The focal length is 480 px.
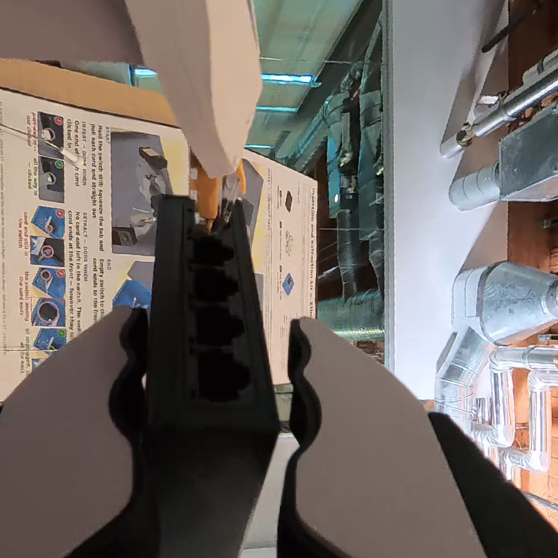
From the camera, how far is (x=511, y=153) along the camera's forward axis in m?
2.74

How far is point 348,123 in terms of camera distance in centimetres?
477.8

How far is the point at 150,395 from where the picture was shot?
0.271 feet

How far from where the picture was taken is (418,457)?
0.08 meters

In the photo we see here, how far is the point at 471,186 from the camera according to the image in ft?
10.15

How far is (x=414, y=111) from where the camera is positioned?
3.30 metres
